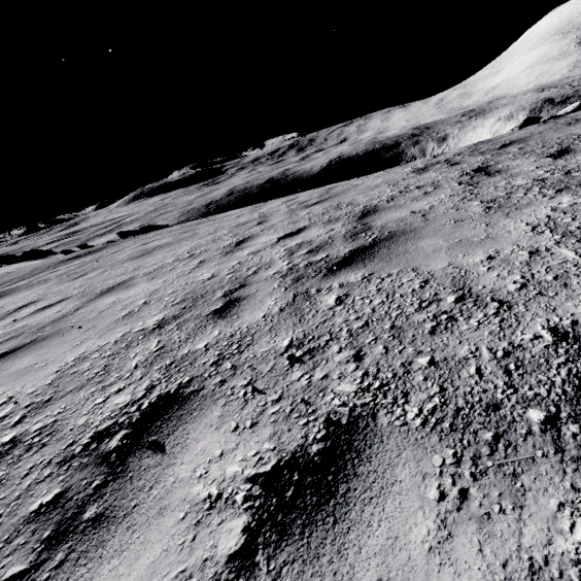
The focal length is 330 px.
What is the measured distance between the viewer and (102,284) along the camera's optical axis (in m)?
5.81

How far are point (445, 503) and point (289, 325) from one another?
1506mm

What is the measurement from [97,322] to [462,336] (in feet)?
12.4

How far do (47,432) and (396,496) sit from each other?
210 cm

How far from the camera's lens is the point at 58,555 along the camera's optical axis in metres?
1.31

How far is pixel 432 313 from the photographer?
1968mm

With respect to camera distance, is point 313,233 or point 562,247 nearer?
point 562,247

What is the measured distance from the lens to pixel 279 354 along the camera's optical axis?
208cm

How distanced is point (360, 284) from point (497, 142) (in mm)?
7239

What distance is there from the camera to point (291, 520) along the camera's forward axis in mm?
1140

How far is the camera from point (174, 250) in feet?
22.4

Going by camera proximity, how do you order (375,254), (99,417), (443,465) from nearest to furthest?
1. (443,465)
2. (99,417)
3. (375,254)

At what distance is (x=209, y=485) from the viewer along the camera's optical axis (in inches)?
54.1

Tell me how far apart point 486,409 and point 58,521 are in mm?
1824

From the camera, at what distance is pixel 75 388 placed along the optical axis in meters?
2.53

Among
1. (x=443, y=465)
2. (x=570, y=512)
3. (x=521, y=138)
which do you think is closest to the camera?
(x=570, y=512)

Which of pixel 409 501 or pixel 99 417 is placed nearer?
pixel 409 501

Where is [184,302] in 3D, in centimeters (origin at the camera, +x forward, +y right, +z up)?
(358, -112, -12)

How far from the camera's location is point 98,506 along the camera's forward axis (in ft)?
4.80

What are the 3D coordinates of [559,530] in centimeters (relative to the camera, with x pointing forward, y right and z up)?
(88, 73, -65)

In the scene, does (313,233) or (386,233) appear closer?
(386,233)

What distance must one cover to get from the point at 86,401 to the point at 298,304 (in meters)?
1.62

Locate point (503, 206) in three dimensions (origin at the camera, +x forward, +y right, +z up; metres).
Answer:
(3.29, 2.20, 0.87)
